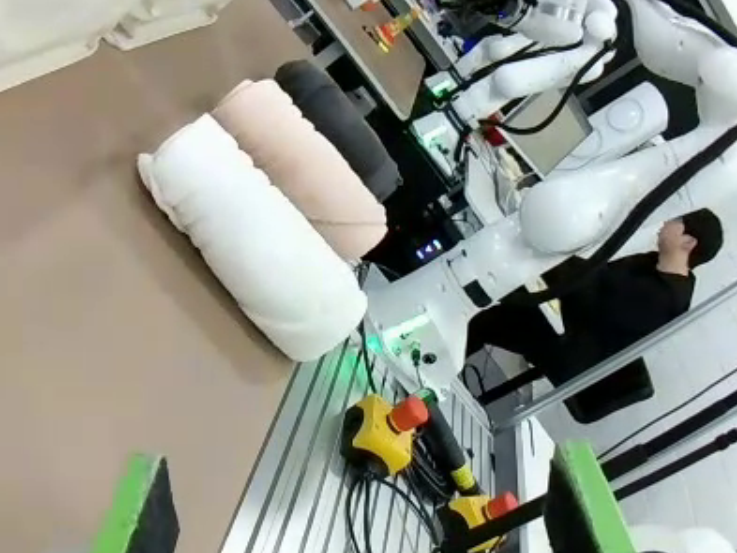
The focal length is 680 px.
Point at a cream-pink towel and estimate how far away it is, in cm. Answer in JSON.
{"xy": [259, 115], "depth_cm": 65.3}
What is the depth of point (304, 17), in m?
2.045
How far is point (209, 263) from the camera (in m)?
0.522
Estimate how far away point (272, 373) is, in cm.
52.9
